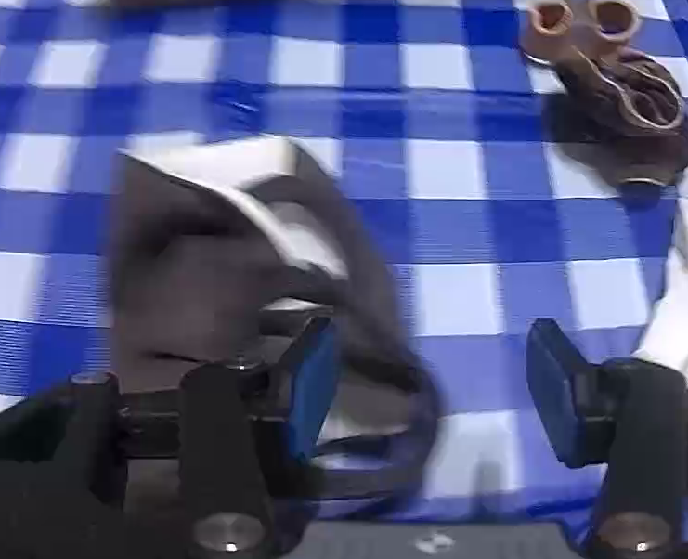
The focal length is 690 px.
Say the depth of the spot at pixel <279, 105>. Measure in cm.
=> I'd say 27.4 cm.
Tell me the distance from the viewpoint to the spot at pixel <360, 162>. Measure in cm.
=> Estimated at 26.2 cm.
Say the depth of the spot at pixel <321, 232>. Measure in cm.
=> The camera is 23.0 cm from the spot at pixel <321, 232>.
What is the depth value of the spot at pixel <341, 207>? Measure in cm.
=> Close to 23.5 cm.
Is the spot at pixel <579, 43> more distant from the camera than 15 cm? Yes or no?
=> yes
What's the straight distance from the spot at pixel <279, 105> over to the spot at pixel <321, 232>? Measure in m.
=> Roughly 0.072 m in a straight line.
